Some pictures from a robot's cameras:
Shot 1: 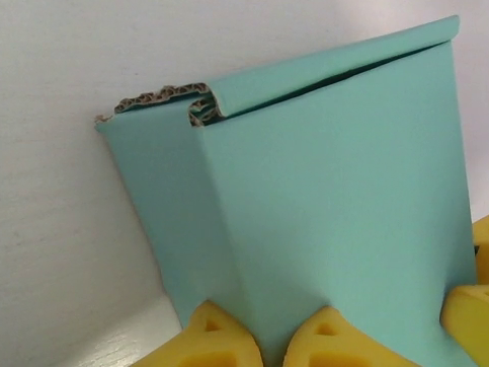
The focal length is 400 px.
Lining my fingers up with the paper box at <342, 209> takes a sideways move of 1.6 cm right.
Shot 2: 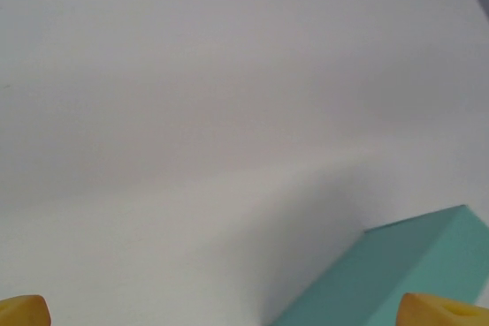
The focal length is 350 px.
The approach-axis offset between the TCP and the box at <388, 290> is 9.0 cm.
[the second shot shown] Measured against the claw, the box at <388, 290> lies right.
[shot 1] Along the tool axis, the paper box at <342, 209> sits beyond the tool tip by 0.8 cm.
